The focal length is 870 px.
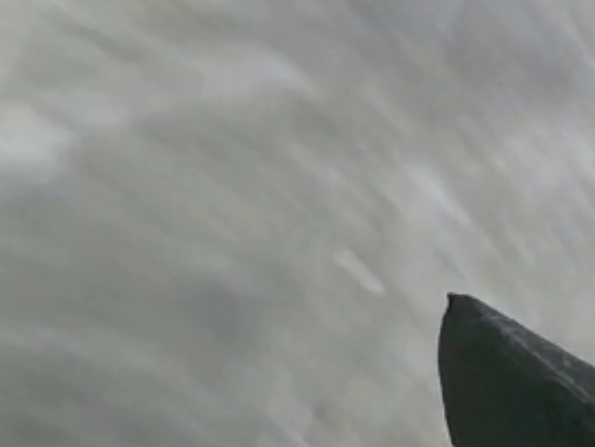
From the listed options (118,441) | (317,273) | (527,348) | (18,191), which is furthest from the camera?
(317,273)

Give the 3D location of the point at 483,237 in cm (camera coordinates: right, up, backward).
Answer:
(6.7, -0.5, -32.5)

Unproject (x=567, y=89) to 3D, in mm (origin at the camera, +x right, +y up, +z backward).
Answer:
(100, 50, -333)

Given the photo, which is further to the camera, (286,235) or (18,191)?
(286,235)

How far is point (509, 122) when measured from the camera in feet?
1.06

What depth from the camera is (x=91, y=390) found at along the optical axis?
0.27m

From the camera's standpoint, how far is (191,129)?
0.27 m

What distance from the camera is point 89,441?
0.27 meters

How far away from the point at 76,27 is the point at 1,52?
0.02 meters

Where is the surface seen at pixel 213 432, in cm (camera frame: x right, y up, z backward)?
(-2.8, -6.9, -28.7)

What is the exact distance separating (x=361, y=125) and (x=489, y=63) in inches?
2.23

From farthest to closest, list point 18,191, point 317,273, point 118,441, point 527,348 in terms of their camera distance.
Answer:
point 317,273
point 118,441
point 18,191
point 527,348

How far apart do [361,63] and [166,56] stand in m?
0.07

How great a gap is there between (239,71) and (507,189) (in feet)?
0.38

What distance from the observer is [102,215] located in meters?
0.26

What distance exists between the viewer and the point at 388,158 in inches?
11.89

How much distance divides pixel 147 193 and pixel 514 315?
153mm

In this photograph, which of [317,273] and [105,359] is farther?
[317,273]

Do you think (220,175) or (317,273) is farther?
(317,273)

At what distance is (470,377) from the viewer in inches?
5.22

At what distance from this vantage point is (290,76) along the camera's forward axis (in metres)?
0.28

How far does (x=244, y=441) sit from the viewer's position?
29.2cm
